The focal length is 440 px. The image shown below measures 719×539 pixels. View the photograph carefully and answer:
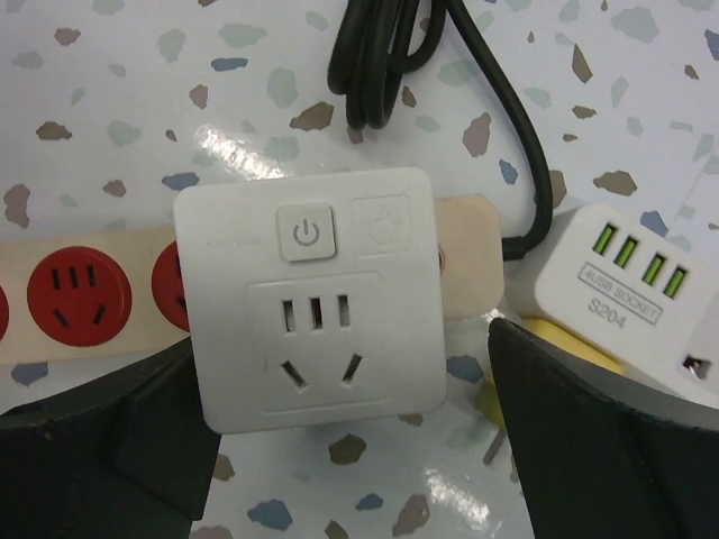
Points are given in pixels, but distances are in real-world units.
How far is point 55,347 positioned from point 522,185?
0.199 meters

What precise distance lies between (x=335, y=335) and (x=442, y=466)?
0.385 feet

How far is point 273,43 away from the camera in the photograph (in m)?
0.199

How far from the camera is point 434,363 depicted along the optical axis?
103mm

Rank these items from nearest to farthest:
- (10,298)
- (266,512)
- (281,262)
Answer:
(281,262) < (10,298) < (266,512)

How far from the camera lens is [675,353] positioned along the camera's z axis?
0.536 ft

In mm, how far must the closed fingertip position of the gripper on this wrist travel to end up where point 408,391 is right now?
48

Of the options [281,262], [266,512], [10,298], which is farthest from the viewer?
[266,512]

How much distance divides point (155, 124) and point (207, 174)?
3.3cm

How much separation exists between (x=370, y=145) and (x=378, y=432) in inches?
4.95

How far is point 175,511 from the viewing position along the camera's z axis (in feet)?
0.327

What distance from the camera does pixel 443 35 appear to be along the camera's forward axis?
0.201 metres

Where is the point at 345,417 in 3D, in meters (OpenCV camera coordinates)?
(-0.005, 0.033, 0.103)

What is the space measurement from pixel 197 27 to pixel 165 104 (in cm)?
3.9

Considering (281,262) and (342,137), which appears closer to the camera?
(281,262)

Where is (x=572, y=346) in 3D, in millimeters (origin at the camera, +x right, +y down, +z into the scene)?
(78, 27, 168)

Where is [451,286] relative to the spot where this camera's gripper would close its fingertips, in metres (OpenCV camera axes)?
(0.032, -0.014, 0.015)

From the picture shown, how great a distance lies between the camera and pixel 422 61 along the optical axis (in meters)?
0.192

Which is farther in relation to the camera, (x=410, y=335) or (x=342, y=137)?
(x=342, y=137)

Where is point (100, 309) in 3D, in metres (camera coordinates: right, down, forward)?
(-0.098, 0.012, 0.160)

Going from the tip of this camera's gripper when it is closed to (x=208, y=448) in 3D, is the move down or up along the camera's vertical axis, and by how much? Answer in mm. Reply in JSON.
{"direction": "down", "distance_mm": 29}

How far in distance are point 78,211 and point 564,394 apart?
204 millimetres

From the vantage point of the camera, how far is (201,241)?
0.100m

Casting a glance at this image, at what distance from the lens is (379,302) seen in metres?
0.102

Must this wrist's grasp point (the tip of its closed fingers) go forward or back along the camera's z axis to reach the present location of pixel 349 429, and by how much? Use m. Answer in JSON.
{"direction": "forward", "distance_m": 0.039}

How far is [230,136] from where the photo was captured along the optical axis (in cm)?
19.6

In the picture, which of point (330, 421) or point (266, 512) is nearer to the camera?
point (330, 421)
